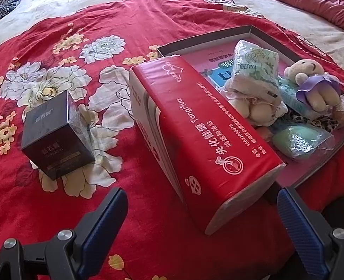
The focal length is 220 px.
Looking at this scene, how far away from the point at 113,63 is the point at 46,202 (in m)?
0.267

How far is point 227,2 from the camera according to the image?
56.8cm

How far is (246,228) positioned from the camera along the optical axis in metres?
0.207

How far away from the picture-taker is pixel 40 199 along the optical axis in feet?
0.784

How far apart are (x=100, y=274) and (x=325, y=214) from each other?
0.277 m

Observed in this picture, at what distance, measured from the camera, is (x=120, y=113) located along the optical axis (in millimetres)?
300

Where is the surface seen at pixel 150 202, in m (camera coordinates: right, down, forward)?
(-0.025, 0.067, 0.229)

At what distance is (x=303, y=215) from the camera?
0.256 feet

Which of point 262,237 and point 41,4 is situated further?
point 41,4

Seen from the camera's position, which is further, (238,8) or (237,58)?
(238,8)

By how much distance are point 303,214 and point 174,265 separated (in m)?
0.155

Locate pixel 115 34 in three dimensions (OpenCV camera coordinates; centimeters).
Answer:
(-14.3, -24.8, 46.1)

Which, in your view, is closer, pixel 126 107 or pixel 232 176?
pixel 232 176

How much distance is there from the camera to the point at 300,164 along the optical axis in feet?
0.767

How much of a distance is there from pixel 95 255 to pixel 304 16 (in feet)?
2.566

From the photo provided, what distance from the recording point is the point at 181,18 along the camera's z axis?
474 mm

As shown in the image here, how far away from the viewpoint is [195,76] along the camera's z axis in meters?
0.221
